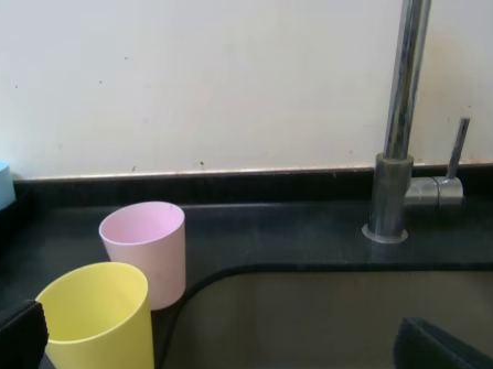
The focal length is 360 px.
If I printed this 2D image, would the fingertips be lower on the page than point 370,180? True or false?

true

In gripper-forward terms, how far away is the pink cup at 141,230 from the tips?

221mm

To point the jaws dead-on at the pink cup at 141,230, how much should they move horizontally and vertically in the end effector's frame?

80mm to the left, 117mm down

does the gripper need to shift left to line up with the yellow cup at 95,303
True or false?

true

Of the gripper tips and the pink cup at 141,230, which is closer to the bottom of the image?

the gripper tips

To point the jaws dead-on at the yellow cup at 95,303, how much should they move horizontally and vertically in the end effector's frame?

95mm to the left, 120mm down

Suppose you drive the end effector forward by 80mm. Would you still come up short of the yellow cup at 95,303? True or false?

true

